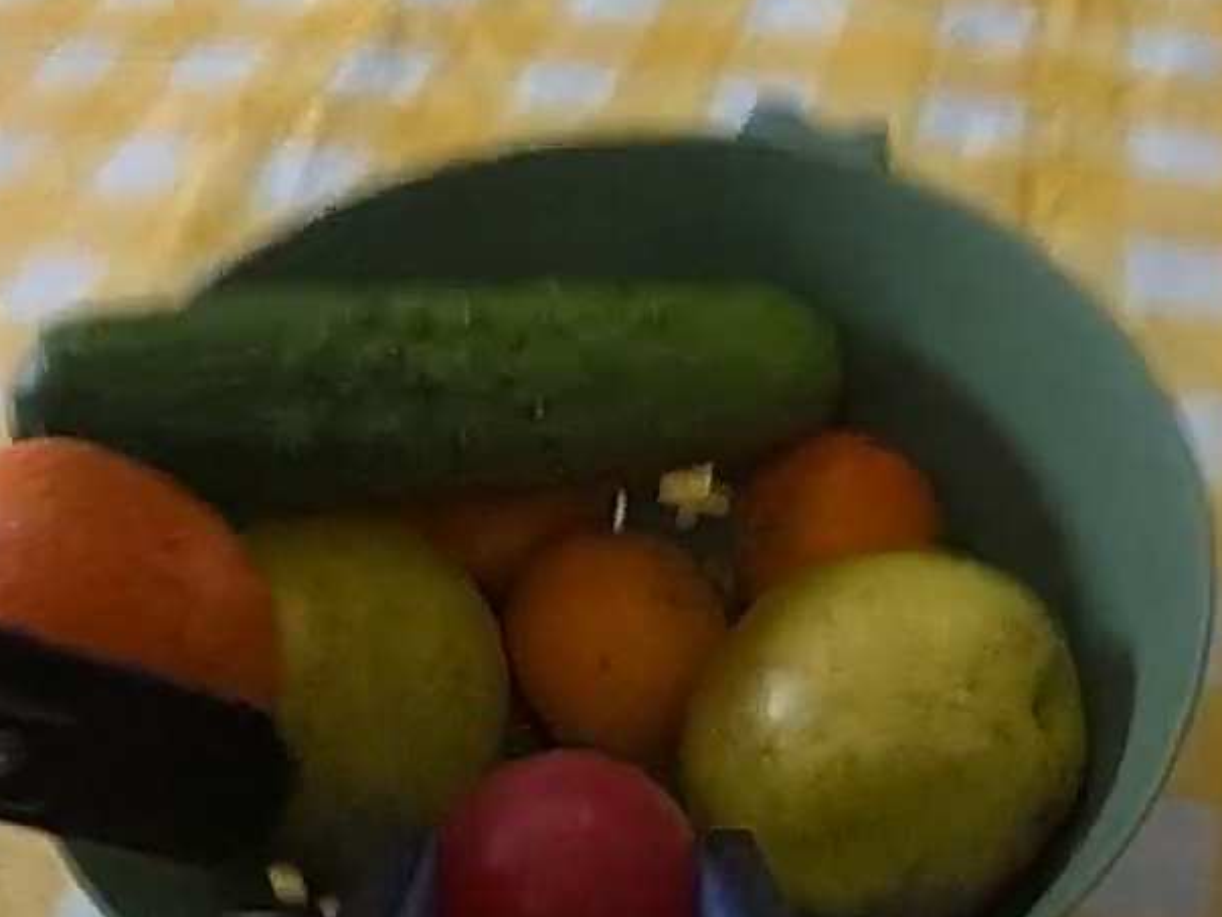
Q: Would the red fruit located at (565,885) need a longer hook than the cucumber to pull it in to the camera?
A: no
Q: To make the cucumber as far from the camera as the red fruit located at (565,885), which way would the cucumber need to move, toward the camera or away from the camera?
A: toward the camera
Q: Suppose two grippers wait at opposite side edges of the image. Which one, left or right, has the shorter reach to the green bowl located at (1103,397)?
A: right
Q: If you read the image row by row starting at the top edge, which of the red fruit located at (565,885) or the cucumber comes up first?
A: the cucumber
